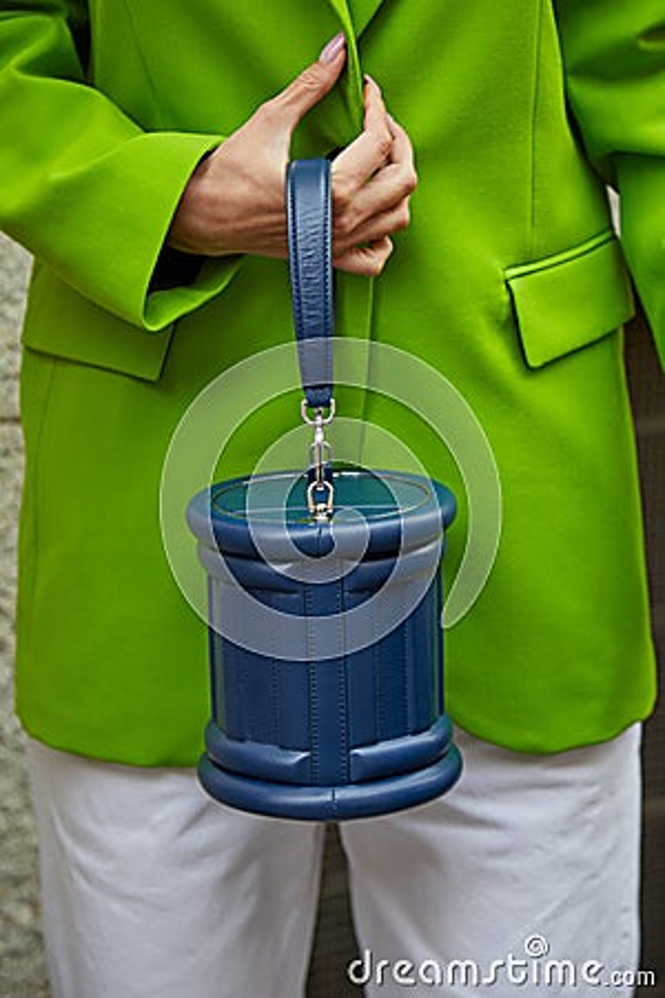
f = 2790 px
**Looking at this picture, how long is the blue leather handle strap? [cm]**
approx. 16 centimeters

**Tell me the width of the blue leather bag in the real world. [cm]**
approx. 15 centimeters

**Need to know how long the silver hardware @ (320, 460) is before moving on. [cm]**
approx. 7 centimeters

